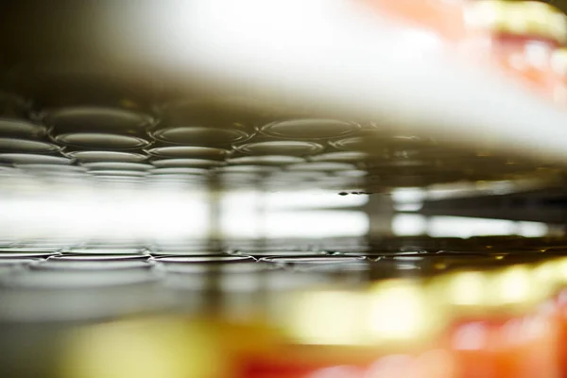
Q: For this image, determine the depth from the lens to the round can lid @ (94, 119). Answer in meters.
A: Roughly 0.54 m.
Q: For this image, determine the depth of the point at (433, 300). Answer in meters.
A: Roughly 0.62 m.
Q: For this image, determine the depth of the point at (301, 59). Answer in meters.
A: Roughly 0.44 m.
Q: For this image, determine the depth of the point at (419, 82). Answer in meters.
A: Roughly 0.49 m.
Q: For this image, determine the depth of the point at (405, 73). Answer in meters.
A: Roughly 0.48 m.
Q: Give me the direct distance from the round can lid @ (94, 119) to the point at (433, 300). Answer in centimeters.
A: The distance is about 29 cm.
